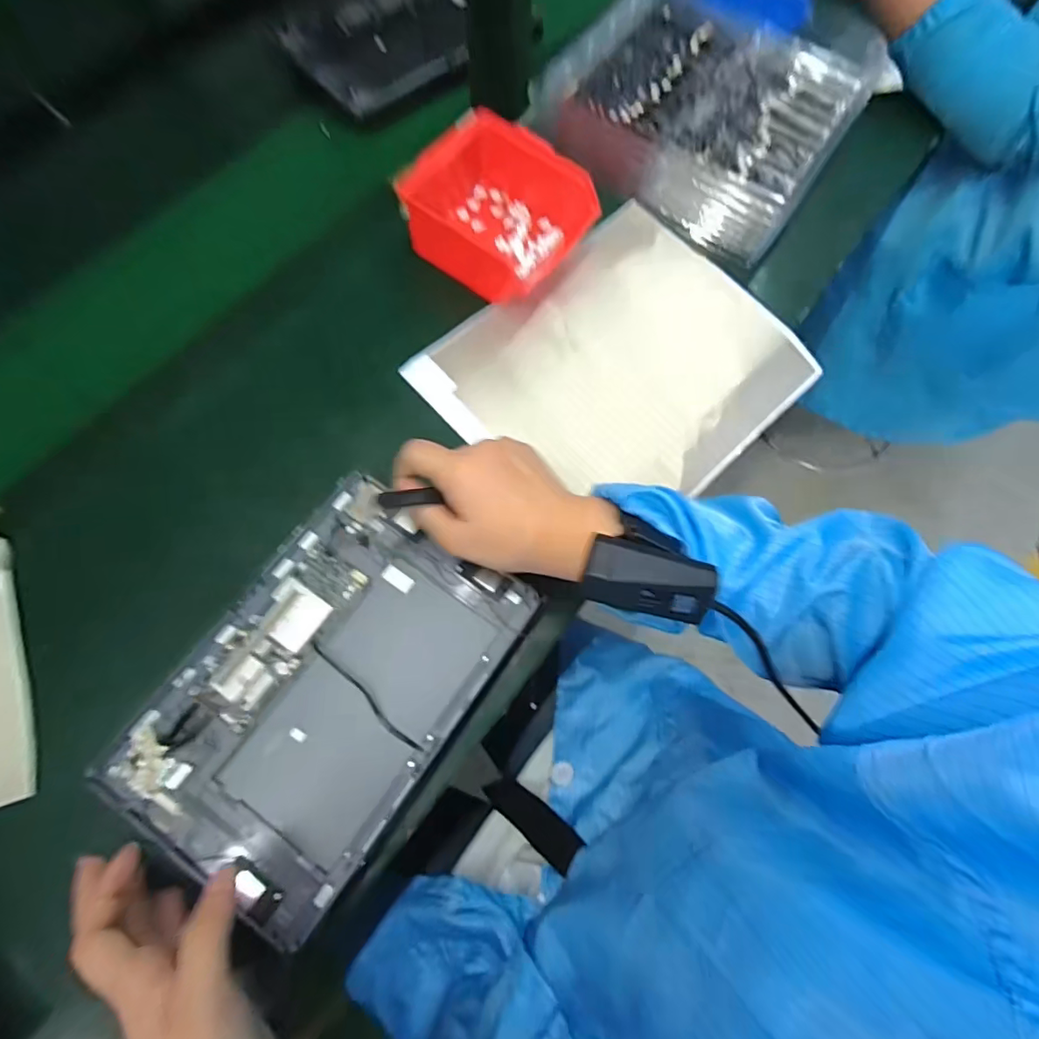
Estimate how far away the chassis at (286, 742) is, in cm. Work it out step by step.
Edge pixels: (452, 558), (184, 875)
Real span ~ 27.2 cm
Apparent span = sqrt((452 - 184)**2 + (875 - 558)**2) = 415 px
Focal length ~ 550 px
Depth = focal length * real span / apparent span = 550 * 27.2 / 415 = 36.0 cm
